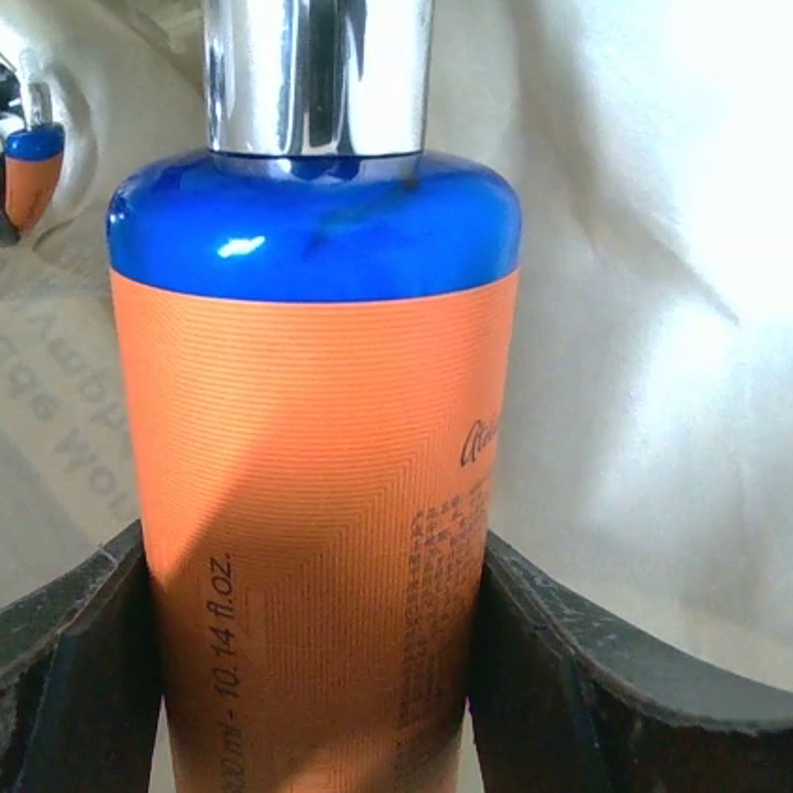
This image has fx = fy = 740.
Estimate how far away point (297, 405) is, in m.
0.085
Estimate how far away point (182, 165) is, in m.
0.089
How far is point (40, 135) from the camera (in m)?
0.129
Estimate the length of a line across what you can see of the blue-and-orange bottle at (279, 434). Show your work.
True size ≈ 4.9 cm
Opposite edges: (132, 434), (495, 434)
Size in pixels = 495 − 132 = 363 px
